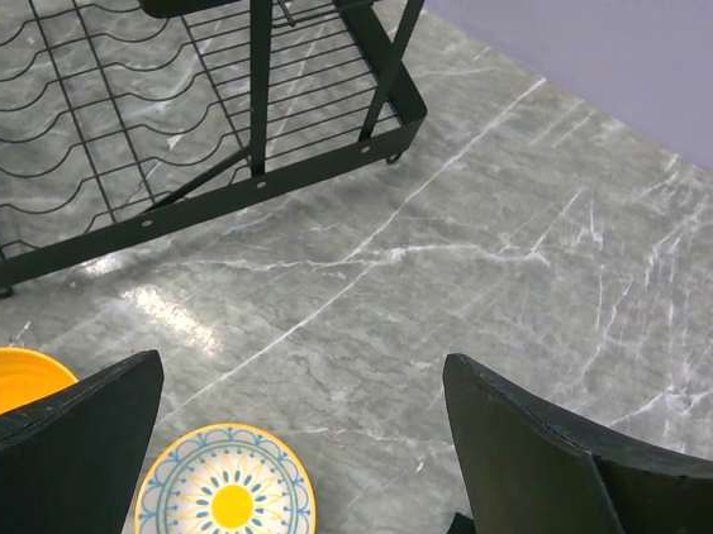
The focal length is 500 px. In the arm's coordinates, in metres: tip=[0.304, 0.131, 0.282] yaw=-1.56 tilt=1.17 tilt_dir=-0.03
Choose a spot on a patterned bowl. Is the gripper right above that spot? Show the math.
Patterned bowl: pixel (227, 502)
Spot straight below the gripper: (283, 418)
Offset right in the picture ≈ -0.041 m
Offset up in the picture ≈ -0.065 m
Picture right, in the arm's axes = (cos(yaw), sin(yaw)) = (cos(-1.56), sin(-1.56)) = (0.011, -1.000)
Picture up, in the arm's axes = (-sin(yaw), cos(yaw)) = (1.000, 0.011)
Move = offset right * picture right + offset up * picture up = -0.041 * (0.011, -1.000) + (-0.065) * (1.000, 0.011) = (-0.065, 0.040) m
New position = tip + move = (0.304, 0.131) + (-0.065, 0.040) = (0.239, 0.171) m
Distance to move = sqrt((-0.065)^2 + 0.040^2) = 0.076 m
Lined up (within 0.02 m)? 0.076 >= 0.02, so no
